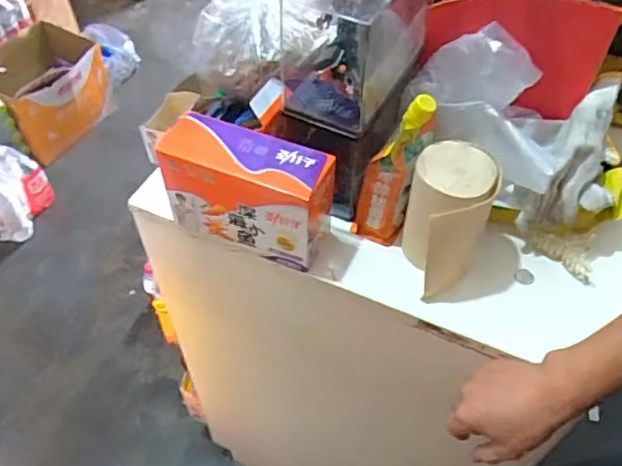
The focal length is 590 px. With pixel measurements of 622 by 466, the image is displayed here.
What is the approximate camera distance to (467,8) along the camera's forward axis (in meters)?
0.71

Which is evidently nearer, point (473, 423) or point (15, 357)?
point (473, 423)

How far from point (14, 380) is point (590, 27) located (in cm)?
155.2

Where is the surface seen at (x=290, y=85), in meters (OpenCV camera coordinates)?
(-0.024, -0.174, 0.714)

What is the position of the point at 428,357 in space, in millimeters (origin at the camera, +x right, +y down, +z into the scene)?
(141, 150, 702)

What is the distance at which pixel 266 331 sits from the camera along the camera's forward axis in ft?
2.68

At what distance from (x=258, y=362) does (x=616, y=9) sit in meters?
0.64

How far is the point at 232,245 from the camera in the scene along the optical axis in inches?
28.30

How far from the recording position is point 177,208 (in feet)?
2.32

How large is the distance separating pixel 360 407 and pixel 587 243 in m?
0.39

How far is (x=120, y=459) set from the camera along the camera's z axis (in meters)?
1.46

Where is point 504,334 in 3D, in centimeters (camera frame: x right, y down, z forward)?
(22.5, 11.9, 68.0)

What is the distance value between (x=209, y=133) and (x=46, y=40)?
1755mm

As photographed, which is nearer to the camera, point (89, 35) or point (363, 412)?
point (363, 412)

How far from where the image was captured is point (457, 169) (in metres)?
0.62

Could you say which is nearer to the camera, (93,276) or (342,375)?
(342,375)

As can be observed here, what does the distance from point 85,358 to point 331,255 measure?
118.8cm

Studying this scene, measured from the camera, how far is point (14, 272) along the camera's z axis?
5.867ft

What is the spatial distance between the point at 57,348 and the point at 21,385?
0.13 meters

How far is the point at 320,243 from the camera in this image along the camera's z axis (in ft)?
2.28

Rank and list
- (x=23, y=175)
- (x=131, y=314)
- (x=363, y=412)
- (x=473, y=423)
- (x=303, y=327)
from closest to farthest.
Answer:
(x=473, y=423) → (x=303, y=327) → (x=363, y=412) → (x=131, y=314) → (x=23, y=175)

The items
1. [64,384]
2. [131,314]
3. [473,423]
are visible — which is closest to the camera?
[473,423]

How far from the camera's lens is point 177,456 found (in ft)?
4.86
